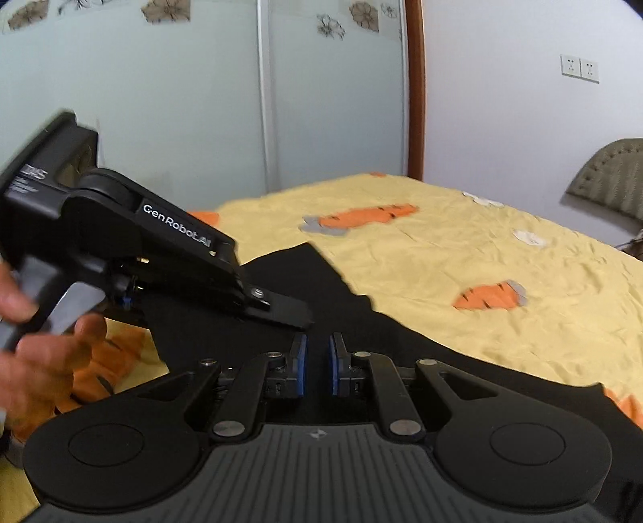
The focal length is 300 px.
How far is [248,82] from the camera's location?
0.71m

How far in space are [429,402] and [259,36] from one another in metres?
0.94

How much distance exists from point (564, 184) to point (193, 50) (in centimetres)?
136.9

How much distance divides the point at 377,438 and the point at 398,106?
1.44 metres

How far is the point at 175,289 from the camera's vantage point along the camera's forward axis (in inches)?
6.00

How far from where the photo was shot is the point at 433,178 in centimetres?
136.9

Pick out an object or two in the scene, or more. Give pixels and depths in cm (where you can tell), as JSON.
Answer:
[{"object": "black pants", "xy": [305, 289]}, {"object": "orange tiger-striped cloth", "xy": [109, 361], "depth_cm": 21.0}, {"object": "yellow bedsheet", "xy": [461, 257], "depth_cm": 37.6}, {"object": "pale sliding wardrobe", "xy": [240, 100], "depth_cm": 71.7}]

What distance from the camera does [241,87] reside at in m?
0.70

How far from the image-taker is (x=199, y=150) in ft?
2.29

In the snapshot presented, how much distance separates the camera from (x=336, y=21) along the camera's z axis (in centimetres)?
80.9

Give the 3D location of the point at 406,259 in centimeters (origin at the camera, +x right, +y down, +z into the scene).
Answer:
(10.9, -1.4, 36.6)

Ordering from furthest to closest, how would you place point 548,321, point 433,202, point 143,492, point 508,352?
point 433,202
point 548,321
point 508,352
point 143,492

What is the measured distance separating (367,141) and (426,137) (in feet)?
1.26

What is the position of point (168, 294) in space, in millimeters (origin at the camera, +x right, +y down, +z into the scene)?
(-84, 13, 153)

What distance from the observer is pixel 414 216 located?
0.50m

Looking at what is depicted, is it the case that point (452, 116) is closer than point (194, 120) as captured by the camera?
No

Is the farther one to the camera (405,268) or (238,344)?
(405,268)

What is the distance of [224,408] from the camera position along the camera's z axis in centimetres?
6.3
